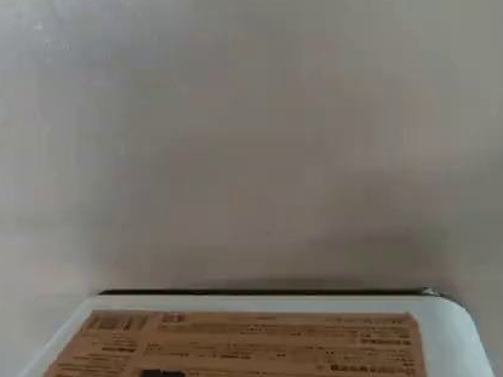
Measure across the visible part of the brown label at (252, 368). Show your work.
Actual size ~ 15.1 cm
Endpoints: (52, 364), (425, 372)
Apparent size = sqrt((425 - 52)**2 + (372 - 364)**2) = 373 px
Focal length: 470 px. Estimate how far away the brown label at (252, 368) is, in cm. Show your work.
Depth = focal length * actual size / apparent size = 470 * 15.1 / 373 = 19.0 cm
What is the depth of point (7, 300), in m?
0.30
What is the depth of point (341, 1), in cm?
16.3
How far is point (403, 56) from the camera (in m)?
0.17
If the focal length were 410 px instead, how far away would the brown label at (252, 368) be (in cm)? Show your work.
Depth = focal length * actual size / apparent size = 410 * 15.1 / 373 = 16.6 cm
